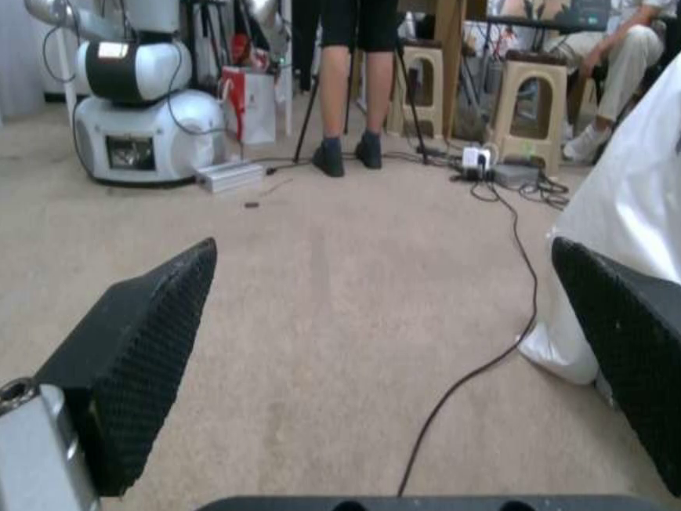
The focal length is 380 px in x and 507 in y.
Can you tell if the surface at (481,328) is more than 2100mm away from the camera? nope
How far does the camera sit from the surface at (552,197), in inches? 64in
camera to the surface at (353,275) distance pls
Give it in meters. 1.04m
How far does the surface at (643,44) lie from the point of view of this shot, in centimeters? 189cm
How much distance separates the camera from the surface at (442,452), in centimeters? 63cm
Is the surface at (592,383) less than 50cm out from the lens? nope
